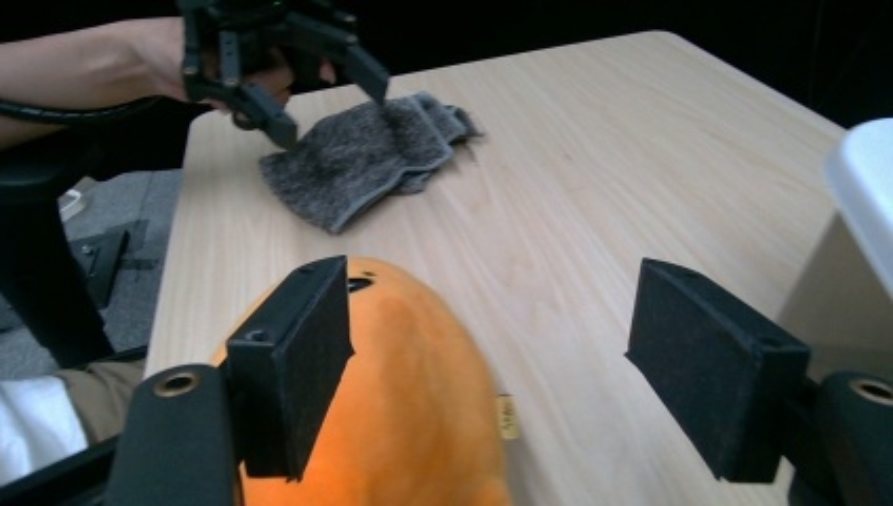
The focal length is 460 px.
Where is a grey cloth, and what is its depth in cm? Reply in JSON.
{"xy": [369, 152], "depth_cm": 38.4}
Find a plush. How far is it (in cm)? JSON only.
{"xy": [407, 450], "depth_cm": 14.8}
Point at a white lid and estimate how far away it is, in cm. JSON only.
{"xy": [860, 163], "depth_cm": 17.2}
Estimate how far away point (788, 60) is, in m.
1.357
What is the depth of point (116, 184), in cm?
158.5
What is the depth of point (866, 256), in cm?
15.8
